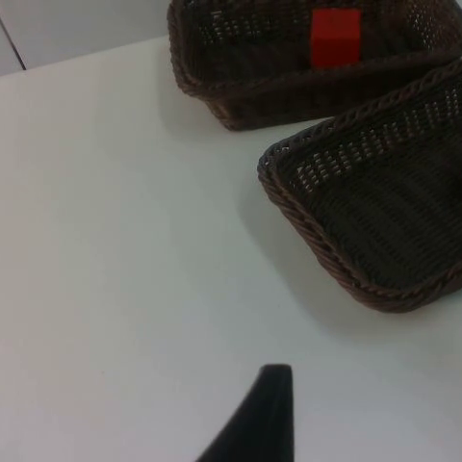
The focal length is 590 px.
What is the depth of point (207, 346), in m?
0.447
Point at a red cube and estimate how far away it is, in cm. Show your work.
Pixel: (336, 26)
Edge pixels: (311, 38), (360, 38)
Size in pixels = 360 - 311 = 49 px
Real size ≈ 4.8 cm
Distance = focal length × real size / size in pixels = 590 × 4.8 / 49 = 57.8 cm
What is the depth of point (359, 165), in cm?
53.3
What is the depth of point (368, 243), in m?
0.486
